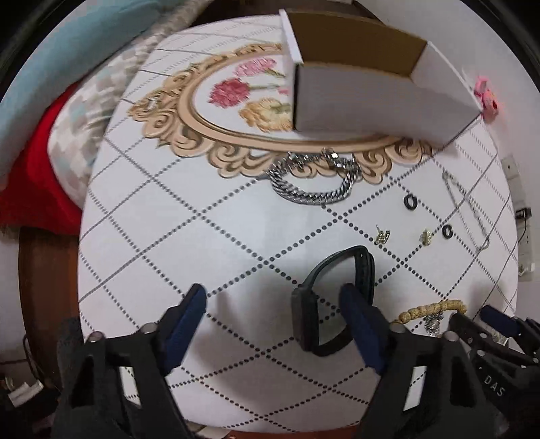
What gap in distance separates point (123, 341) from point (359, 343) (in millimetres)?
109

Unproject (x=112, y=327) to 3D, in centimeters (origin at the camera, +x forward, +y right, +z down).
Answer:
(13.4, -14.9, 9.1)

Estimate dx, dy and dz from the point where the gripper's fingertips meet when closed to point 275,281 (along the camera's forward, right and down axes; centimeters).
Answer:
(0.8, 0.3, 0.1)

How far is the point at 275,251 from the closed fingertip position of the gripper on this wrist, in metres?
0.023

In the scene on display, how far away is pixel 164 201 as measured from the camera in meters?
0.153

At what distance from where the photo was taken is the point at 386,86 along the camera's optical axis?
10.2 cm

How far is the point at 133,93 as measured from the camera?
0.610 feet

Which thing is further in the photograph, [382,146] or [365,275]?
[382,146]

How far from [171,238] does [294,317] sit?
10.7cm

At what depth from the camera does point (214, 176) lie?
0.154 metres

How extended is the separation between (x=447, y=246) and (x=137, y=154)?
303mm

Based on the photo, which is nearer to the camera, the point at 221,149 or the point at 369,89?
the point at 369,89

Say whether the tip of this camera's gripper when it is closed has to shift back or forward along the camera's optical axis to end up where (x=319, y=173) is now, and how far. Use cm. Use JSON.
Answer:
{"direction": "forward", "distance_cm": 2.1}

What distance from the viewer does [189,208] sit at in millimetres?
151

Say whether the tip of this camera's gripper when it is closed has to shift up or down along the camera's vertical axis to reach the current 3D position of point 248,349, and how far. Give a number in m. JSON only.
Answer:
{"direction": "down", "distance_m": 0.051}

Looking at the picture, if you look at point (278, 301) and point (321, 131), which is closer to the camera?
point (278, 301)

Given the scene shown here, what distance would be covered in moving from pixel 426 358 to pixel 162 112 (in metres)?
0.280

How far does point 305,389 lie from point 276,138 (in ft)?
0.658

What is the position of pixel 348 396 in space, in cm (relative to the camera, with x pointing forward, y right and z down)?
(11.7, 6.1, 13.5)

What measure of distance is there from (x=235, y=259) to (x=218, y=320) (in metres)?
0.046

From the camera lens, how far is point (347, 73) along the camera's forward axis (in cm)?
9.8

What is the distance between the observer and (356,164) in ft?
0.496

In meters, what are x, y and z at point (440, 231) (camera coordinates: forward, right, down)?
(0.138, 0.148, 0.002)

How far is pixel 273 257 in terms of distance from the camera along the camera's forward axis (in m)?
0.141

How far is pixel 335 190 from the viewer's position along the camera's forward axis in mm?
147
